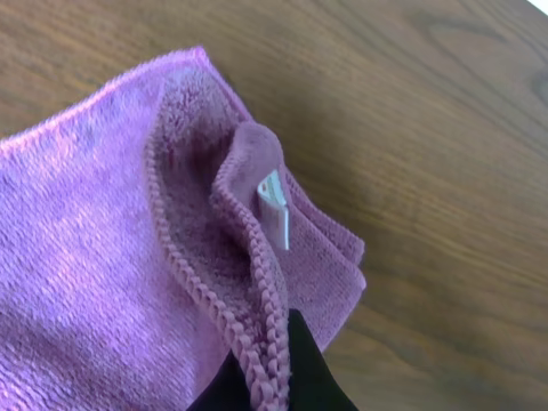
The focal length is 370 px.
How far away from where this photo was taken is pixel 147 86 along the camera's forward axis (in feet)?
0.58

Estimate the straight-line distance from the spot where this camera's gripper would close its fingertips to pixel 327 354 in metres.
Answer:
0.11

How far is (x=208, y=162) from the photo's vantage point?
0.575 ft

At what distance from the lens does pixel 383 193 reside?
23.0 centimetres

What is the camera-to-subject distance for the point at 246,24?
0.21 m

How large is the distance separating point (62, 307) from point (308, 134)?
15.1 cm

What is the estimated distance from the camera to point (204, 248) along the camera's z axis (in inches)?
5.40

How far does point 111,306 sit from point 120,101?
0.303 ft

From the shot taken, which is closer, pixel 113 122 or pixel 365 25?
pixel 113 122

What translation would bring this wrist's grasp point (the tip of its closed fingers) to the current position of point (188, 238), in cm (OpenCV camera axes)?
(-3.2, -2.2, 4.5)

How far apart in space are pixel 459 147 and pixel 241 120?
16.7 cm

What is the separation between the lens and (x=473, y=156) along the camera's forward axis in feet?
0.89

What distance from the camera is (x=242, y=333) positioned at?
0.08 metres

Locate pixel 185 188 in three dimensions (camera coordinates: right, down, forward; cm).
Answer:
(-3.8, -0.7, 15.8)

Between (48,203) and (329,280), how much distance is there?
0.13 m

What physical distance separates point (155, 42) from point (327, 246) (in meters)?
0.14

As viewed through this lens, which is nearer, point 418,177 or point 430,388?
point 430,388

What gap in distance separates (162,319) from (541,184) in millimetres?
308

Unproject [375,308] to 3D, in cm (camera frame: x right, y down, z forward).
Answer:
(5.7, 5.9, 21.1)

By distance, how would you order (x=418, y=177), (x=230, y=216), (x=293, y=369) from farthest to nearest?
(x=418, y=177), (x=230, y=216), (x=293, y=369)

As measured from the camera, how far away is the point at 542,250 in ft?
0.93

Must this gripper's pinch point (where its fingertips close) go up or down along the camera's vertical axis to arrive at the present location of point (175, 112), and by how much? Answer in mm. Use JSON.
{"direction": "up", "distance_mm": 78}

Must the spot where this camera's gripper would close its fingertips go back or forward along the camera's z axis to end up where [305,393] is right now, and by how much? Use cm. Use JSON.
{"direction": "back", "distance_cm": 3.8}

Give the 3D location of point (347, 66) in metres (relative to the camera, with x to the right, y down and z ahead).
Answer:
(0.048, -0.090, 0.240)

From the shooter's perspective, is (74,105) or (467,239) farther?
(467,239)

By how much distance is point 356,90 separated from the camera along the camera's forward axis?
0.24m

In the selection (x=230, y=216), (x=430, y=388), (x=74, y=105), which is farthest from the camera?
(x=430, y=388)
